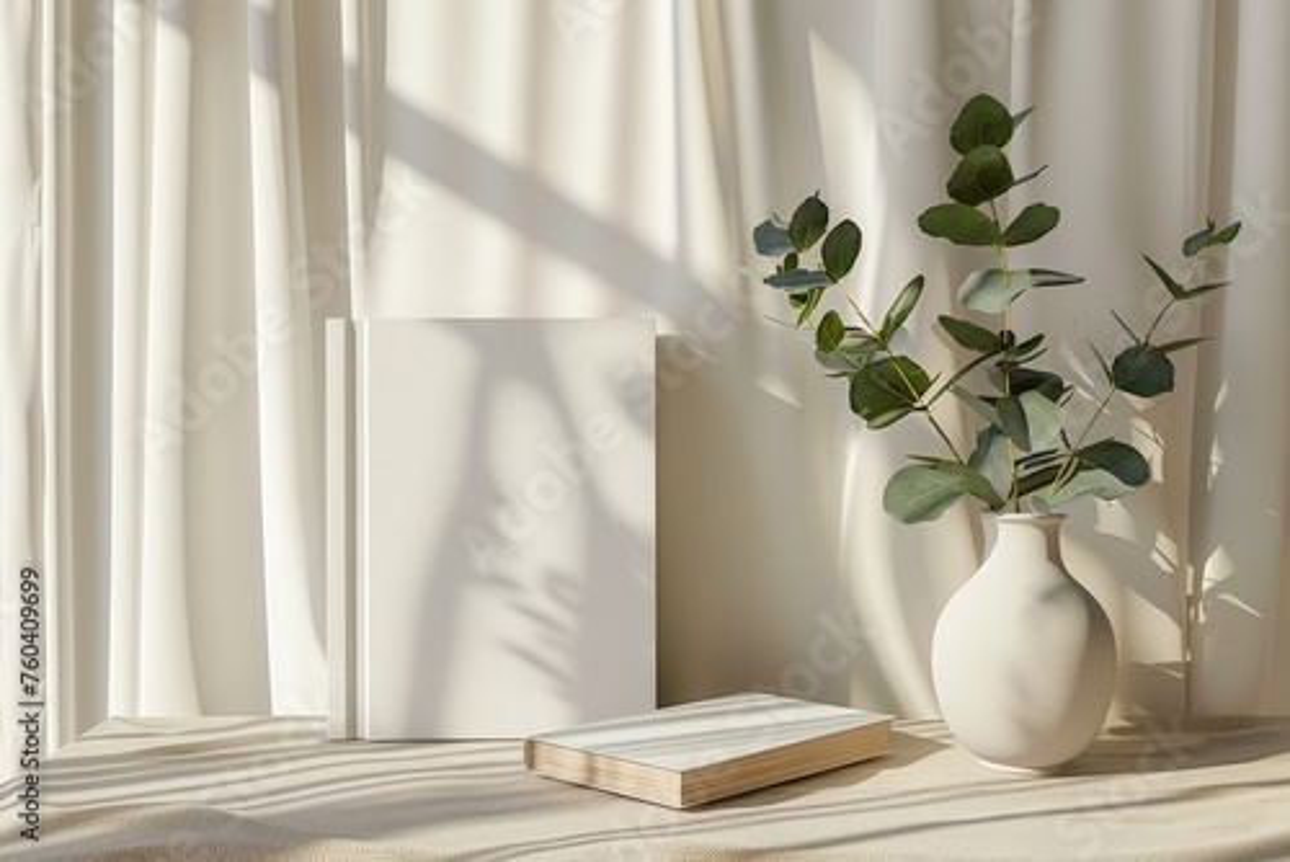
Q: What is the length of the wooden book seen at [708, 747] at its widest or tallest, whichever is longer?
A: 0.21 m
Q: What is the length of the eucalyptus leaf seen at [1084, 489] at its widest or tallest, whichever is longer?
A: 0.06 m
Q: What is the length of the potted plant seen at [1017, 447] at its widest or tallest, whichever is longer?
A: 0.38 m
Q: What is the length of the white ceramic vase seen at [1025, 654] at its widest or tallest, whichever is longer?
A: 0.14 m
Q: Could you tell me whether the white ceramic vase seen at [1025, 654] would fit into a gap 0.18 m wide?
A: Yes
